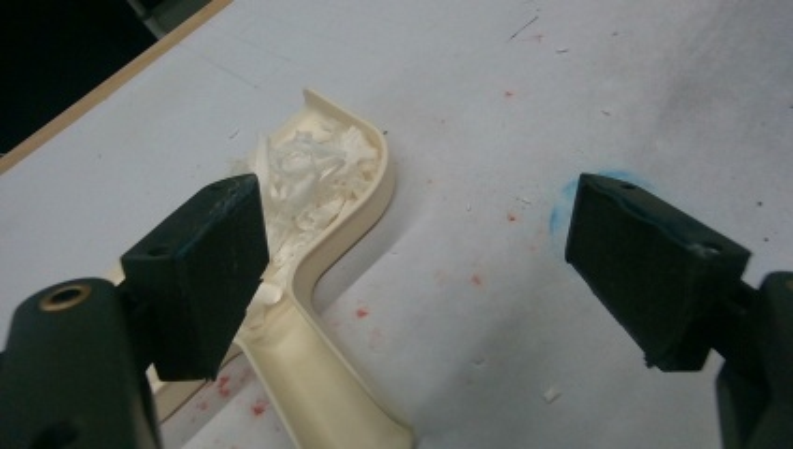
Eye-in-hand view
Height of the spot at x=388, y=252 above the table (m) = 0.000
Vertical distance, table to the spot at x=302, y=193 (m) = 0.027
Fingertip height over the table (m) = 0.053
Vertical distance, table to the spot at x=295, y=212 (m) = 0.022
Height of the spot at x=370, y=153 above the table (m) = 0.018
